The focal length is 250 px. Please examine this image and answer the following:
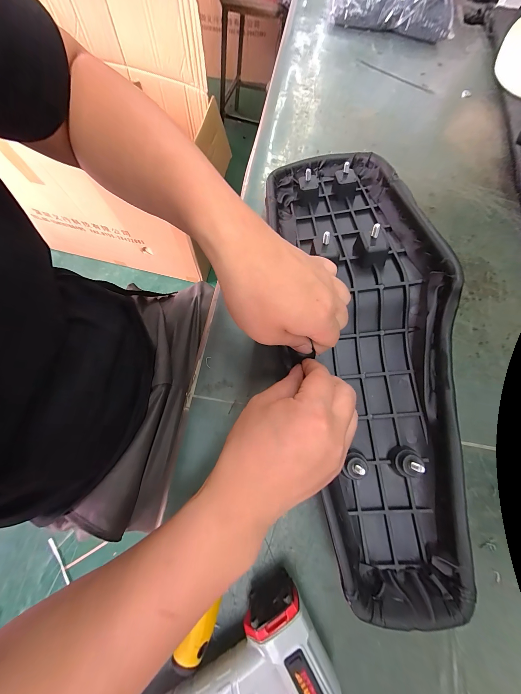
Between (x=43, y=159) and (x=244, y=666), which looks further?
(x=43, y=159)

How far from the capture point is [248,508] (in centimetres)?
16.3

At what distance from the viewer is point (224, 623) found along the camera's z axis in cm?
24.2

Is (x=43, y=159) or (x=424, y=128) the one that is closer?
(x=424, y=128)

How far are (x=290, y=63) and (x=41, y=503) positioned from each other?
89.5cm

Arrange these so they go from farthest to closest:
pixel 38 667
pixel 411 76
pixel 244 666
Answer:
pixel 411 76 > pixel 244 666 > pixel 38 667

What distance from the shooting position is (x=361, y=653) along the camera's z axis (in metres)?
0.237

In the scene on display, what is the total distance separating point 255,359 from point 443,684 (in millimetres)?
352

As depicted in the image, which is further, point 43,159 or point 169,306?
point 43,159

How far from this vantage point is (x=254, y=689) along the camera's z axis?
0.203 metres

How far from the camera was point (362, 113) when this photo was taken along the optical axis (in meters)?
0.505

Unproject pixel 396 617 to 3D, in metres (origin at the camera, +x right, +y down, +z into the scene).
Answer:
(0.107, 0.214, 0.198)

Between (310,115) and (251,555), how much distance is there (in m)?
0.677

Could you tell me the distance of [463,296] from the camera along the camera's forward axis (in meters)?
0.366

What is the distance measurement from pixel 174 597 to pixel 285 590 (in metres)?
0.116

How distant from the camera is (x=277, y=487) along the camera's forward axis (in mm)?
165

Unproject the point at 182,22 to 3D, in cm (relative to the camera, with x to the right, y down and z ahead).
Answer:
(-22.1, -92.2, 71.5)

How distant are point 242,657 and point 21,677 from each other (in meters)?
0.155

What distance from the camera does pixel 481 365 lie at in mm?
332

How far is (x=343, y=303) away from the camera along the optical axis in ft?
0.754

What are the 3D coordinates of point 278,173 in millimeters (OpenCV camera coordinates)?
(27, -255, 370)

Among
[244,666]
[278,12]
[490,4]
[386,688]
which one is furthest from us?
[278,12]

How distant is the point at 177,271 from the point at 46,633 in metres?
1.094
